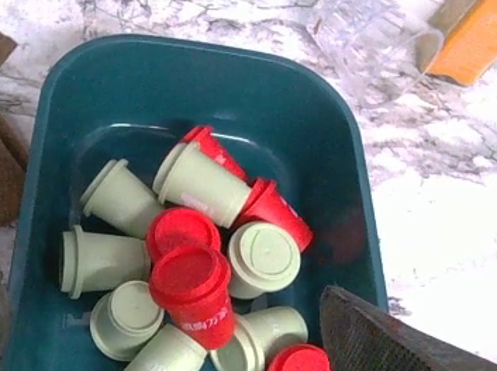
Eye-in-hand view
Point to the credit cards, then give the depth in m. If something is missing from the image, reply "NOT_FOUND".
NOT_FOUND
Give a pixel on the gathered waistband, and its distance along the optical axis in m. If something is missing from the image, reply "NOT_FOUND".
NOT_FOUND
